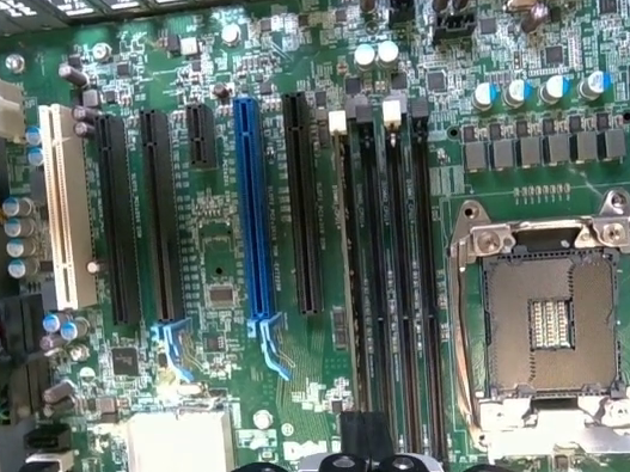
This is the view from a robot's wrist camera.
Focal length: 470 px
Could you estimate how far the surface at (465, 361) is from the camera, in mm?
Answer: The surface at (465, 361) sits about 190 millimetres away.
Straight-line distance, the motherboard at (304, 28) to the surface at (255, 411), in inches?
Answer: They're about 6.5 inches apart.
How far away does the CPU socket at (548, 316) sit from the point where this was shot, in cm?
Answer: Approximately 18.5 centimetres.
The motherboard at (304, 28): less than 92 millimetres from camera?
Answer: no
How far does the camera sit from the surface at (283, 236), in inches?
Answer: Somewhere near 7.9 inches.
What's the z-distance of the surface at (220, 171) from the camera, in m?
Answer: The surface at (220, 171) sits about 0.205 metres away.
